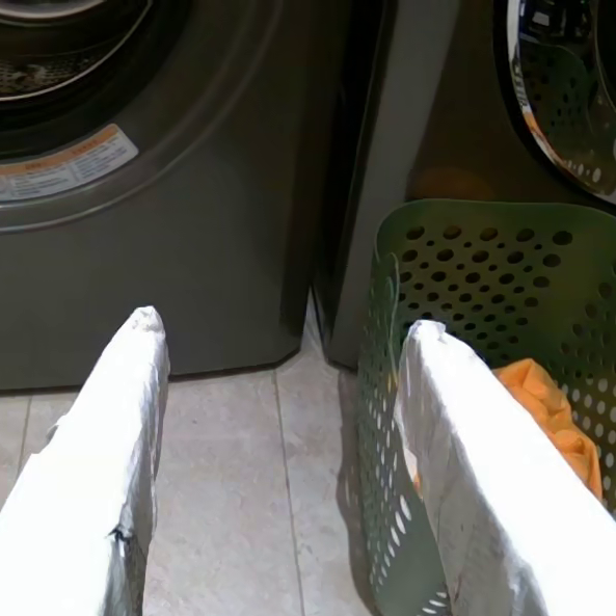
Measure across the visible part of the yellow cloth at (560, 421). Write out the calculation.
Real span ≈ 13.9 cm
Edges: (513, 364), (598, 468)
Span in pixels = √((598 − 513)² + (468 − 364)²) = 134 px
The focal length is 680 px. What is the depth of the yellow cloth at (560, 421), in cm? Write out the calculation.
Distance from the camera = focal length × real span ÷ span in pixels = 680 × 13.9 ÷ 134 = 70.5 cm
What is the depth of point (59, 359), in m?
0.845
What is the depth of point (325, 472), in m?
0.838
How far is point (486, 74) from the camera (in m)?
0.580
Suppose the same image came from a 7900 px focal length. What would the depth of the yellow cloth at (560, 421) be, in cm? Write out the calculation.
Distance from the camera = focal length × real span ÷ span in pixels = 7900 × 13.9 ÷ 134 = 819.5 cm
